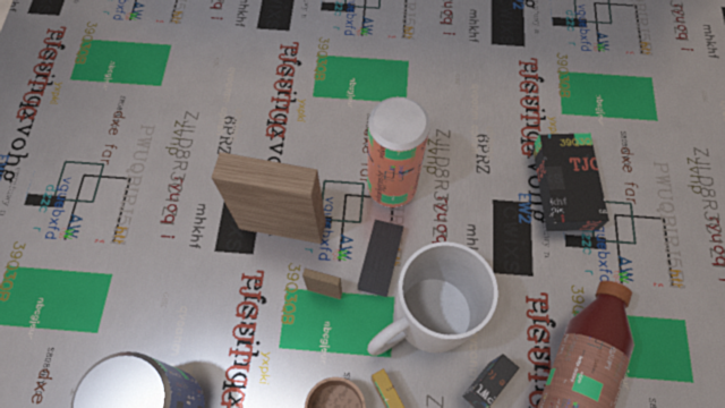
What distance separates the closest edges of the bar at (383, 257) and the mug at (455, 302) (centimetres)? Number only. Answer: 1.0
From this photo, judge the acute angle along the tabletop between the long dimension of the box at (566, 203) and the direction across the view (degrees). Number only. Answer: 88
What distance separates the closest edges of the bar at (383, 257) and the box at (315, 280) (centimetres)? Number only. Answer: 1.5
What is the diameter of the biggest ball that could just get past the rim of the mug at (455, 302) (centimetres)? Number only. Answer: 7.5
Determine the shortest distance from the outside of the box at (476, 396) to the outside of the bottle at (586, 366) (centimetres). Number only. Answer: 3.2
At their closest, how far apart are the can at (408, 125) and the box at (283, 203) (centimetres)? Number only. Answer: 5.4
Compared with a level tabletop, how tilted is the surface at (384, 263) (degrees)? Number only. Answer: 0
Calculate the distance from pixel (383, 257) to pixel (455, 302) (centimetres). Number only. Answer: 8.3
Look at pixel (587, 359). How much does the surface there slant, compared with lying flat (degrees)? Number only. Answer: 23
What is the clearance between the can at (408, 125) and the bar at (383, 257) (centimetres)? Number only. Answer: 2.1
